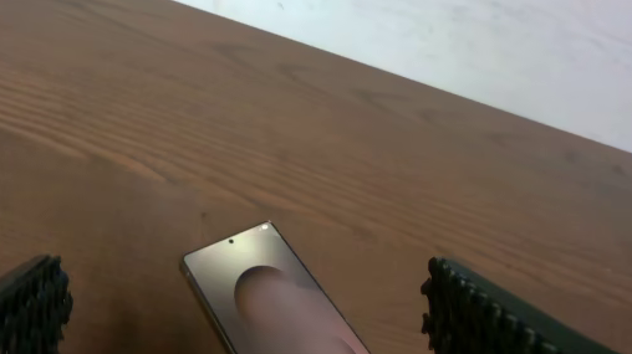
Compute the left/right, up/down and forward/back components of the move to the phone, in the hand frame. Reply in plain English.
Go 13mm to the right, 137mm down and 103mm forward.

